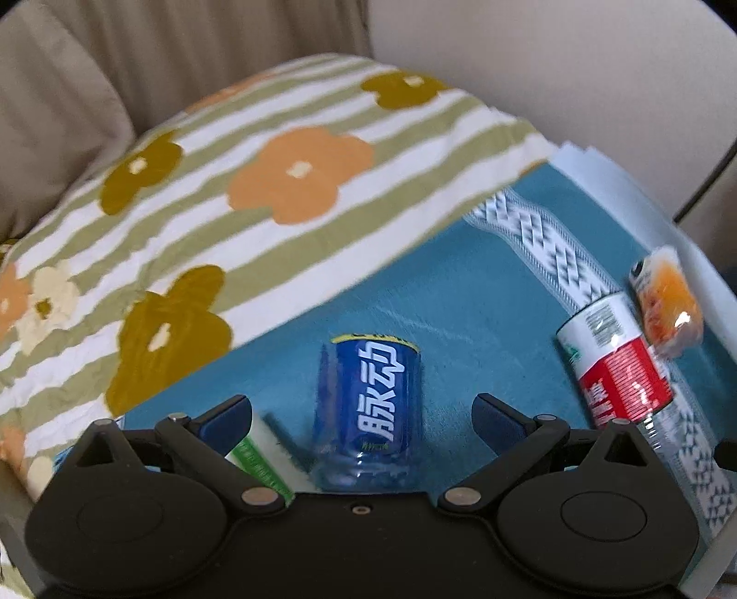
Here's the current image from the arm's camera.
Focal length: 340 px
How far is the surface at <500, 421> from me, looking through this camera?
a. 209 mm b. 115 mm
b

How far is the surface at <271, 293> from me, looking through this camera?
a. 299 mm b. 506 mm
b

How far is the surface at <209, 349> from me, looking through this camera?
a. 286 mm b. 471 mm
b

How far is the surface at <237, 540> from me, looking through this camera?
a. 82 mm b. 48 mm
b

